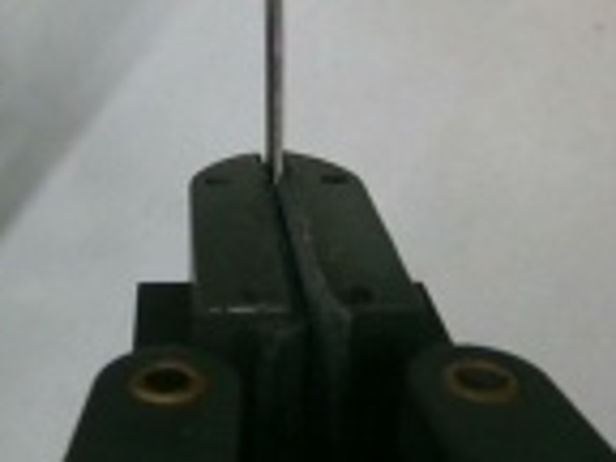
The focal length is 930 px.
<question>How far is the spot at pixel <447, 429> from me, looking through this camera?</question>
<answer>It's 6.8 centimeters away.</answer>
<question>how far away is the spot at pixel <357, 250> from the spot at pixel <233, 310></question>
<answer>Roughly 1.4 centimeters.</answer>
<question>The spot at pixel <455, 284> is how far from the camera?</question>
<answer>Roughly 17.7 centimeters from the viewpoint.</answer>
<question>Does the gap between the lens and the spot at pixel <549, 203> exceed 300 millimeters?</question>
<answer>no</answer>
